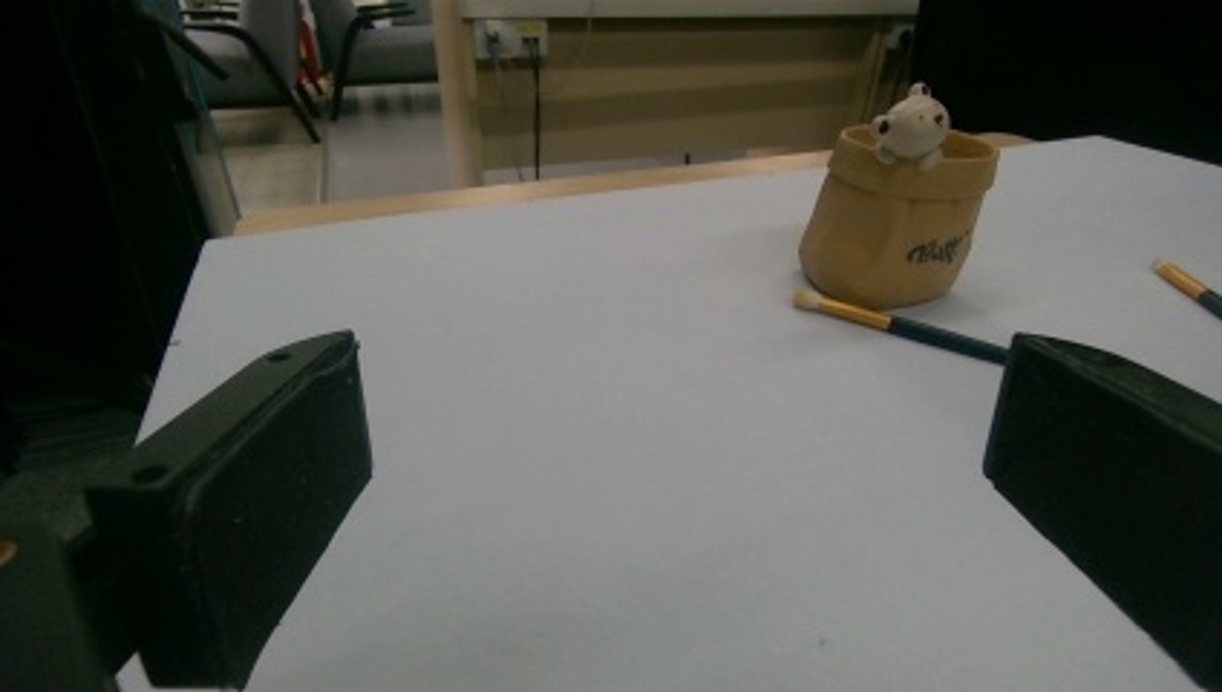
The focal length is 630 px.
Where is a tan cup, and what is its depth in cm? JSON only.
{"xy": [883, 249], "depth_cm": 30.0}
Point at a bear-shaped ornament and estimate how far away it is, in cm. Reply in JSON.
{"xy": [915, 125], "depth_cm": 26.8}
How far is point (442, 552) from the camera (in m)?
0.188
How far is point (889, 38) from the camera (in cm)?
175.5
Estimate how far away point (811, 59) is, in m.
1.773
